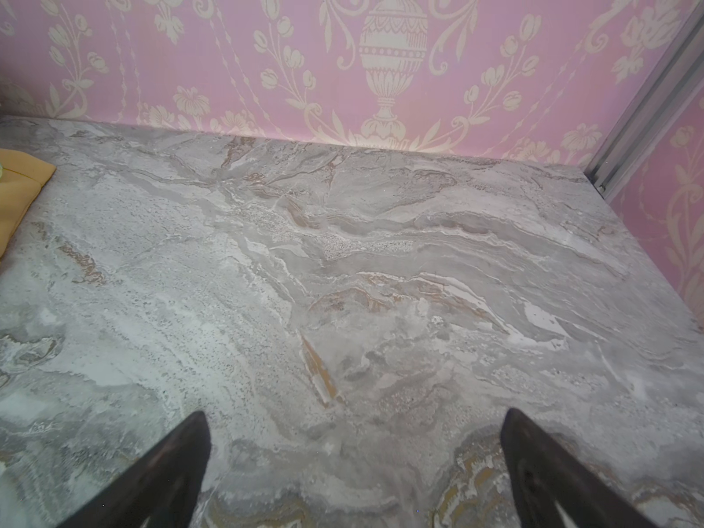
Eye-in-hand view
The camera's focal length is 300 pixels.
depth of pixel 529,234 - 0.31 meters.
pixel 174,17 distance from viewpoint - 0.35 meters.
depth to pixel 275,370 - 0.21 meters.
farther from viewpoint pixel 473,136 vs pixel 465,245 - Pixel 473,136.
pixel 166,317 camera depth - 0.23 meters.
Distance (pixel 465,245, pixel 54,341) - 0.35 meters.
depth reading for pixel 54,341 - 0.21 meters.
